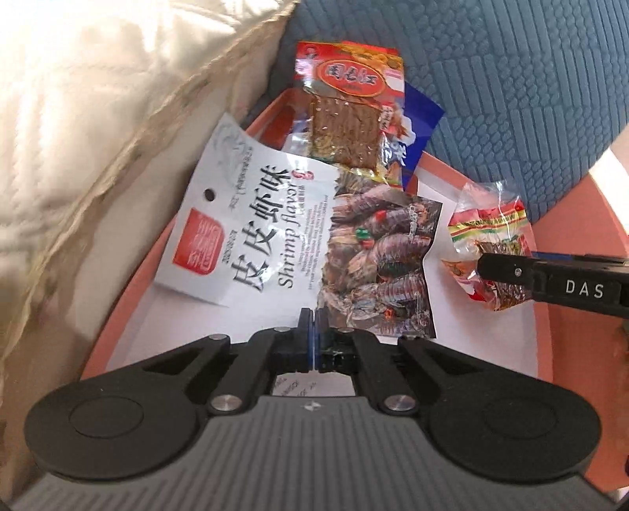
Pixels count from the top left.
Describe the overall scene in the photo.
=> Several packaged snacks sit in an open container with a pale bottom, seen from above a dark gripper. Quilted cream fabric lies to the left, and a textured fabric surface is behind the container.
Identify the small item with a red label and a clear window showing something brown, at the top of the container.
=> It is a packaged snack in a plastic wrapper.
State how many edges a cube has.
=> A cube has twelve edges.
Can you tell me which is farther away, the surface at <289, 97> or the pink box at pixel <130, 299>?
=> The surface at <289, 97>.
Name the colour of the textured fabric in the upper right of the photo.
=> Greyish blue
